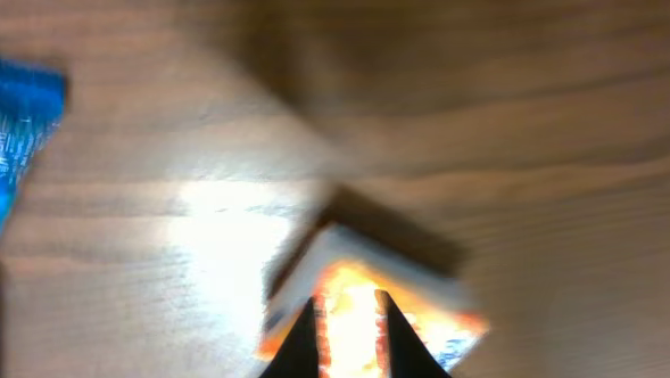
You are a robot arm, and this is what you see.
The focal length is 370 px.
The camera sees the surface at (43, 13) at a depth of 115 mm.
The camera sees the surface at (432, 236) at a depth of 167 mm.
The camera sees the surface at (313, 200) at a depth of 152 mm.
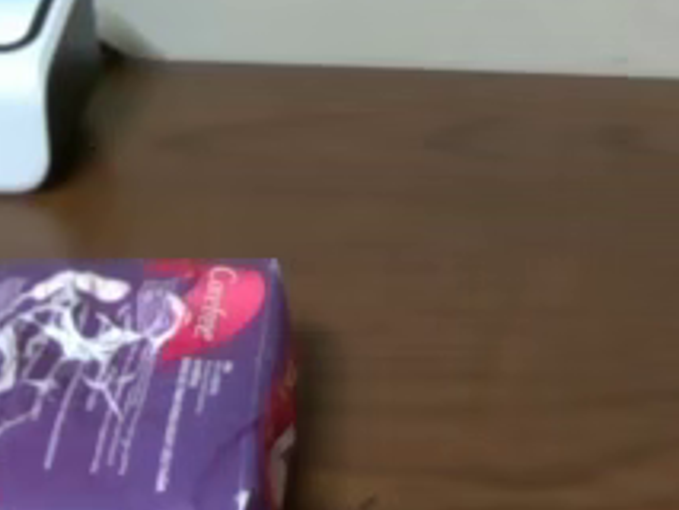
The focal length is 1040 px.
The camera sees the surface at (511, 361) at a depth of 380 mm.
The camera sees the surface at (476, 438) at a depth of 347 mm.
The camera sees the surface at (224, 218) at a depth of 470 mm.
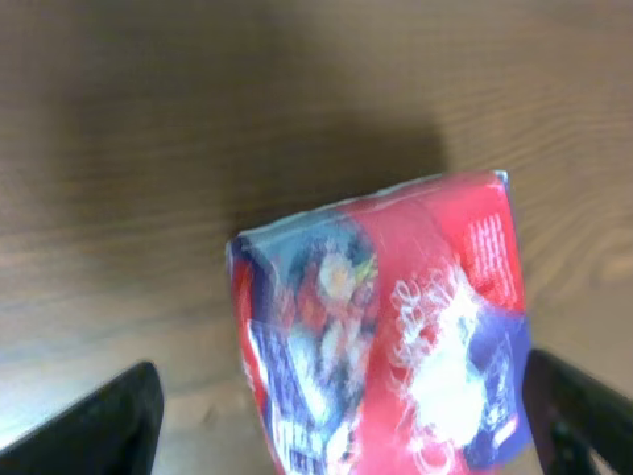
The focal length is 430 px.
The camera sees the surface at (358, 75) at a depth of 213 mm.
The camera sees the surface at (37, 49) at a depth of 150 mm.
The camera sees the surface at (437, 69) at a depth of 238 mm.
